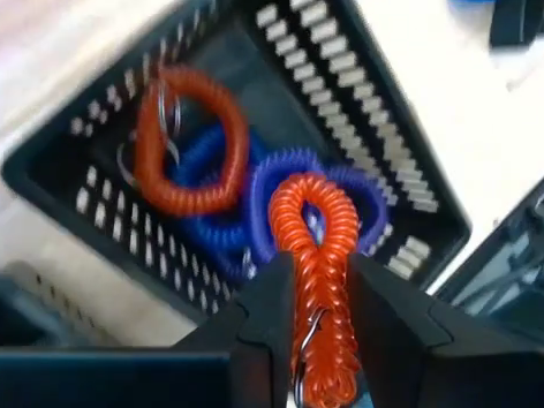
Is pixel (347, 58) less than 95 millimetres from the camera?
no
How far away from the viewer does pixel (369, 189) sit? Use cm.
Pixel (369, 189) sits about 19.1 centimetres away.
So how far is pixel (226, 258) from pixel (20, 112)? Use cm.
approx 10.0 centimetres
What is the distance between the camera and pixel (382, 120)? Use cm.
About 15.3 centimetres.
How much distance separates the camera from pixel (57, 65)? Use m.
Its depth is about 0.139 metres.
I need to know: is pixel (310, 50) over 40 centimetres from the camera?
no
